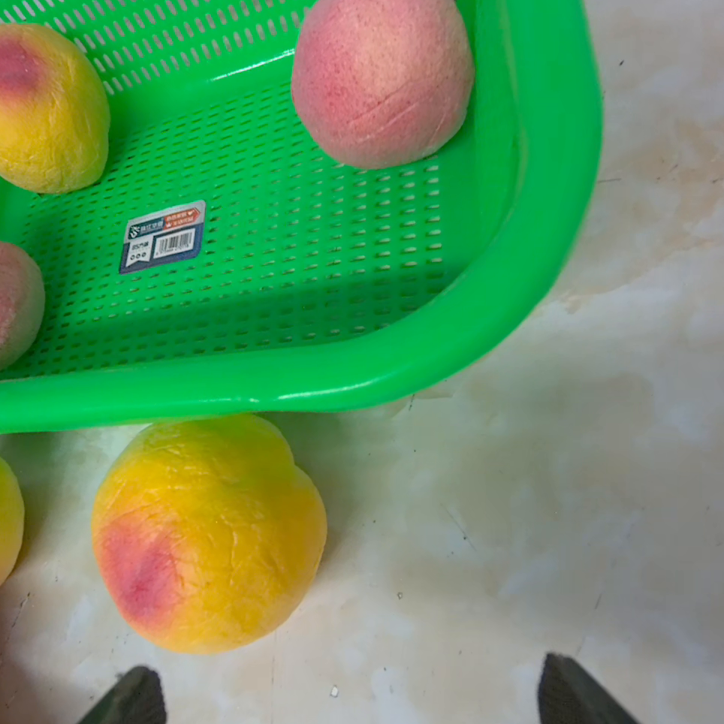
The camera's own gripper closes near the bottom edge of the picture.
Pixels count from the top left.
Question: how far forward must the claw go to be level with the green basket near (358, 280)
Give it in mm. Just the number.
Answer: 174

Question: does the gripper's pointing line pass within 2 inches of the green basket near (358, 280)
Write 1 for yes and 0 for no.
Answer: 1

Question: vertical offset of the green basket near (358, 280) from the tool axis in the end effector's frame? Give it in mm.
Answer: up by 31

